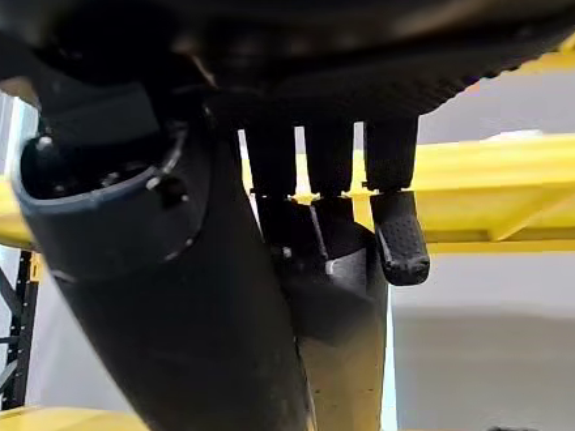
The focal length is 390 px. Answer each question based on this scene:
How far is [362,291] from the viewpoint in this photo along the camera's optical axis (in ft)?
0.36

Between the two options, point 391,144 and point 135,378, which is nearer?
point 135,378

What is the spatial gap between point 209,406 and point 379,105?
66 mm

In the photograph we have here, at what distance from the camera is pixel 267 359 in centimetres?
7.5

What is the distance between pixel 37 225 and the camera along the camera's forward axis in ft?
0.19

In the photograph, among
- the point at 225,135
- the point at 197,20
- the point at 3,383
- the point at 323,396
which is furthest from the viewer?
the point at 3,383

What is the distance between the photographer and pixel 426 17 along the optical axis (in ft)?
0.17

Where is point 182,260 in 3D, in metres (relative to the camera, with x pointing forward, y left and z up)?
(0.061, 0.016, -0.007)

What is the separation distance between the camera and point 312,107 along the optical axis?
0.07 m

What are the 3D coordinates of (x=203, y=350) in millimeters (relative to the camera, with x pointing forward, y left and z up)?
(68, 15, -24)

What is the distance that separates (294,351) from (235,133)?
1.87 inches

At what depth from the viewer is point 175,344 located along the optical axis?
2.62 inches

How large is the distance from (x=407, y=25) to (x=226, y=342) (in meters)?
0.06

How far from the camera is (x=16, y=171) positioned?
0.192ft

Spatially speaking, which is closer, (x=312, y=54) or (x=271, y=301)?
(x=312, y=54)

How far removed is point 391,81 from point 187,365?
5.8 centimetres

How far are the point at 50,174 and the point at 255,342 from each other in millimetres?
44

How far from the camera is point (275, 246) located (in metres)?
0.12

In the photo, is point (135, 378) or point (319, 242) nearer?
point (135, 378)

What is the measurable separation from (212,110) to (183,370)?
1.79 inches

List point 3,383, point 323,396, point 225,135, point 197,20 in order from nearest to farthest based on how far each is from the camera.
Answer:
point 197,20 < point 225,135 < point 323,396 < point 3,383

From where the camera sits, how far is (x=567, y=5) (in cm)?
5.2

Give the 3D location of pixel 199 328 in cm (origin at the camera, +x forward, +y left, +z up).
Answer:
(6.6, 1.5, -1.9)
